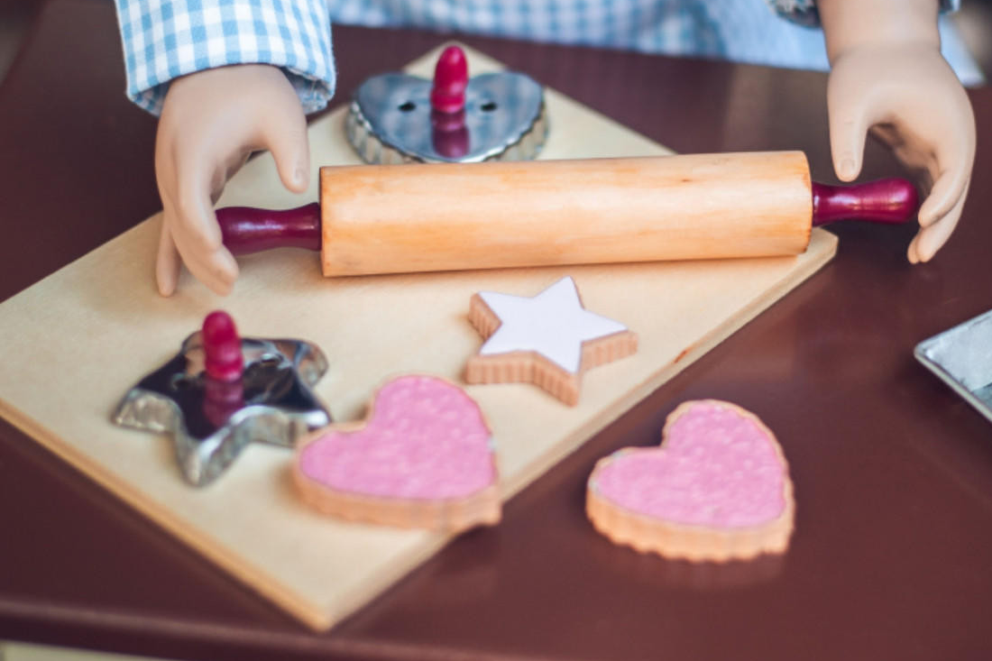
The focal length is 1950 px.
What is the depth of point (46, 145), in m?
0.39
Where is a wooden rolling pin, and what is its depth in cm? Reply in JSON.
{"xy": [564, 210], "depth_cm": 34.7}
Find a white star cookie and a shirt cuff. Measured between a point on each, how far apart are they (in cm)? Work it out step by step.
White star cookie: pixel (543, 339), depth ≈ 32.7 cm
Shirt cuff: pixel (223, 29), depth ≈ 35.7 cm
Offset in the image plane ≈ 8.1 cm
Depth offset = 35.7 − 32.7 = 3.0 cm
Total distance = √(offset in the image plane² + depth offset²) = √(8.1² + 3.0²) = 8.6 cm
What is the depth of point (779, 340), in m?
0.34
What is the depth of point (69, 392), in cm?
31.9
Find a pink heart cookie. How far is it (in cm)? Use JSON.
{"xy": [696, 488], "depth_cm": 30.5}
